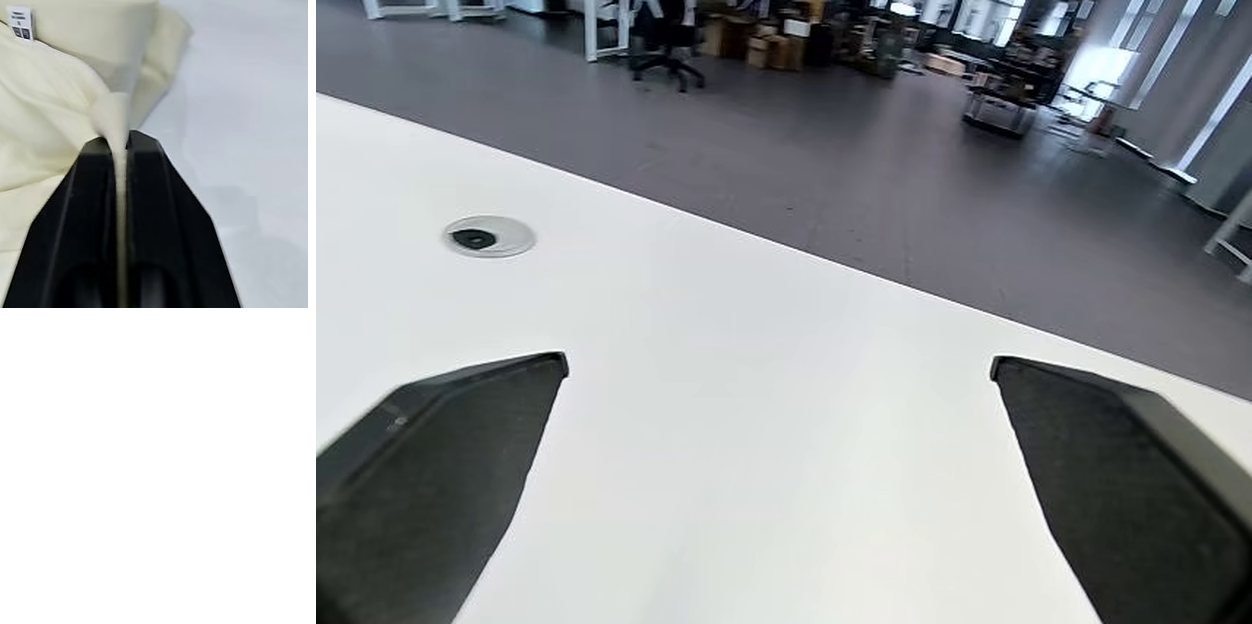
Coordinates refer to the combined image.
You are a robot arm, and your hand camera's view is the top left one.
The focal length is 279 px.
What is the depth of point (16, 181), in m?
0.12
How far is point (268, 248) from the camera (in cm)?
16.5
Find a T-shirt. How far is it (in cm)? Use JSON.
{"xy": [15, 113], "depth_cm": 11.5}
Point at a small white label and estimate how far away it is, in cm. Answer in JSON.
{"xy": [20, 21], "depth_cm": 13.4}
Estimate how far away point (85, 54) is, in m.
0.14
